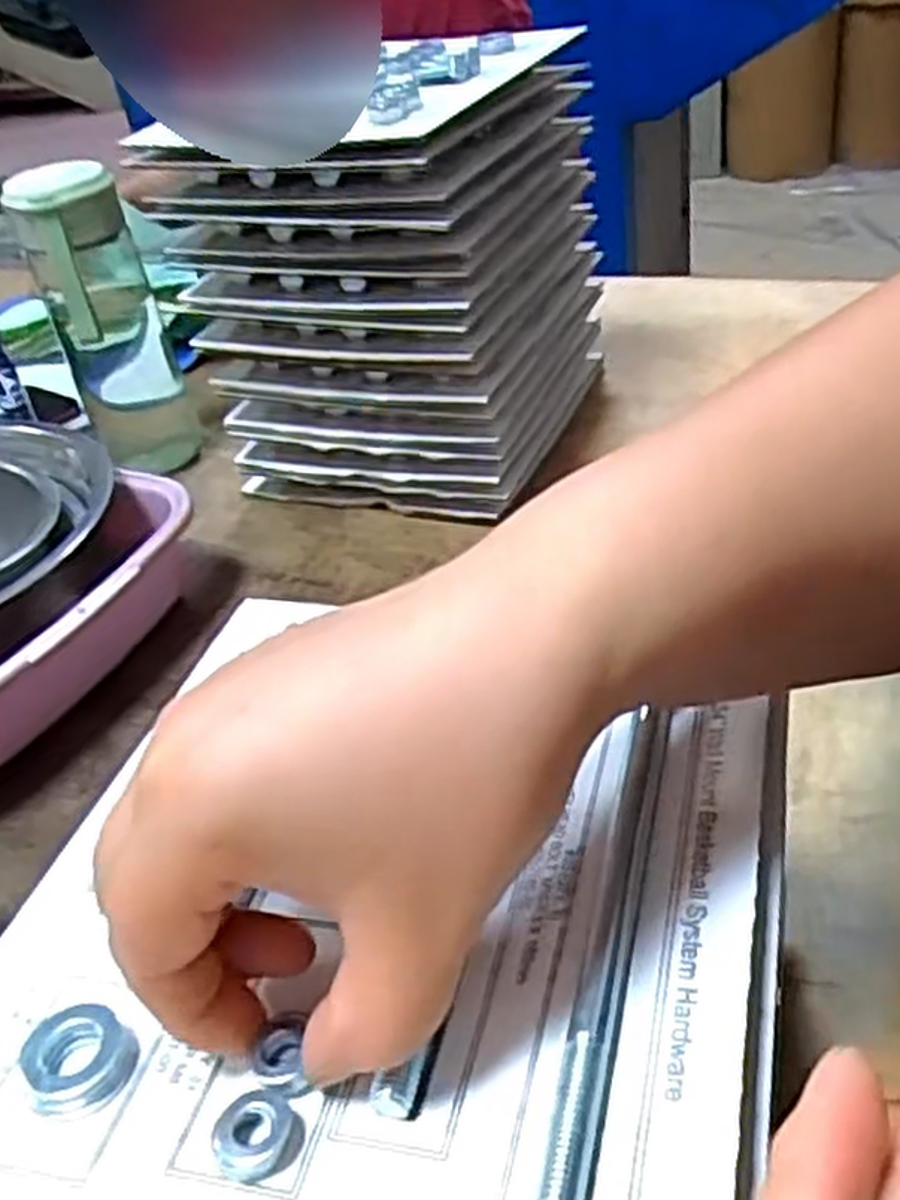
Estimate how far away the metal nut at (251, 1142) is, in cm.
22.1
